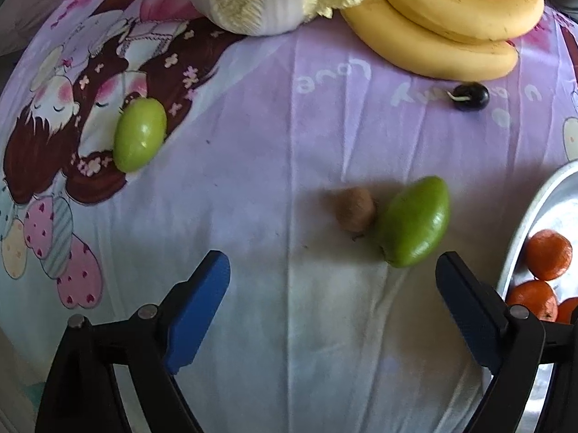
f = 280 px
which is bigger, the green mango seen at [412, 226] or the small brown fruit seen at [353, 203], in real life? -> green mango
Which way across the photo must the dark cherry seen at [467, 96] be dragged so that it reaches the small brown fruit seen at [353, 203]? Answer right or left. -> left
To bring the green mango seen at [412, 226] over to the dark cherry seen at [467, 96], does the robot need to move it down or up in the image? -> up
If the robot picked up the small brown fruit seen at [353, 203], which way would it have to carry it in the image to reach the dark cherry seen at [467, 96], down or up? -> up
